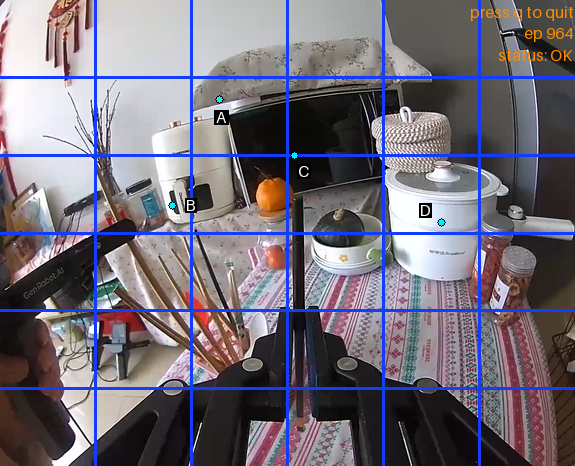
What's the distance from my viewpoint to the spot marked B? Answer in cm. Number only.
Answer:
70.7
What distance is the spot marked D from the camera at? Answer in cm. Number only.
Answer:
35.7
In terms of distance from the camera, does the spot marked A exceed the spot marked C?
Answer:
No
